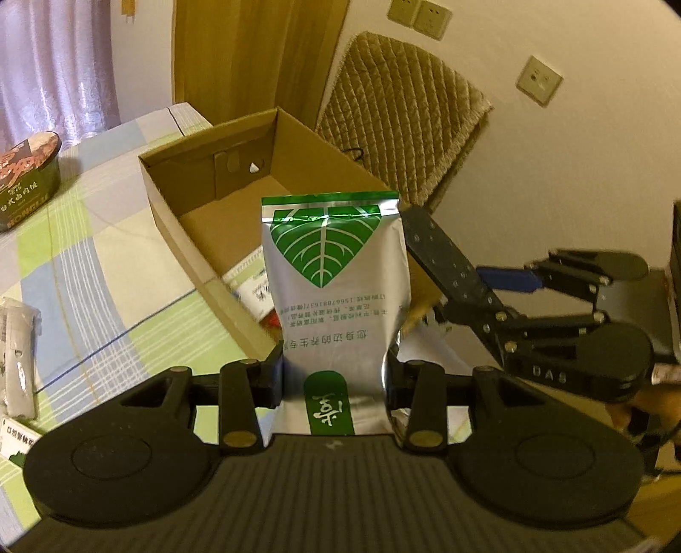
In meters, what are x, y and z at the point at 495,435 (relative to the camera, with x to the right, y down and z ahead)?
(0.035, 0.036, 0.056)

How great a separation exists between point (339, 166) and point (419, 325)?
0.233 metres

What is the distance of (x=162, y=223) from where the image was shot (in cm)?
34.0

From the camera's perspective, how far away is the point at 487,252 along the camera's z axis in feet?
2.678

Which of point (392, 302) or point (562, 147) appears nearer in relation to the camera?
point (392, 302)

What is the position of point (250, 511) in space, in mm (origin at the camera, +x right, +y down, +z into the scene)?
(-14, 39, 40)

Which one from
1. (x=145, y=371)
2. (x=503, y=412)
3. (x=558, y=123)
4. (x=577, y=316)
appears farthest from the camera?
(x=558, y=123)

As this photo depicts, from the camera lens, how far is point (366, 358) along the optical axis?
11.8 cm

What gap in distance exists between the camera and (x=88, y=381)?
0.267 meters

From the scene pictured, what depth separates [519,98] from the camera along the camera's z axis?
53.7cm

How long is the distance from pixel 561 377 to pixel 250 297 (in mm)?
309

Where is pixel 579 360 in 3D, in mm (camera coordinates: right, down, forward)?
(118, 43, 114)

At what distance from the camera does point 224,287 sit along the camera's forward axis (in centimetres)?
23.4

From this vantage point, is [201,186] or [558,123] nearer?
[201,186]

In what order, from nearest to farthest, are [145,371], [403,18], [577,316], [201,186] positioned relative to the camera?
[577,316], [145,371], [201,186], [403,18]

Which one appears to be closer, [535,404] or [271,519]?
[271,519]

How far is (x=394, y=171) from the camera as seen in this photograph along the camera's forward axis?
0.786 meters

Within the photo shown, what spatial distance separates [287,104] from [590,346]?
37.54 inches

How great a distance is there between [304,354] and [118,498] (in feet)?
0.289

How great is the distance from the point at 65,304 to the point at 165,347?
16.5cm

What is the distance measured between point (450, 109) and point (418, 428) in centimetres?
71.9

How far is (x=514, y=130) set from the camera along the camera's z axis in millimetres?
588

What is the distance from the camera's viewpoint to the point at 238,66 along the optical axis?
0.627 meters
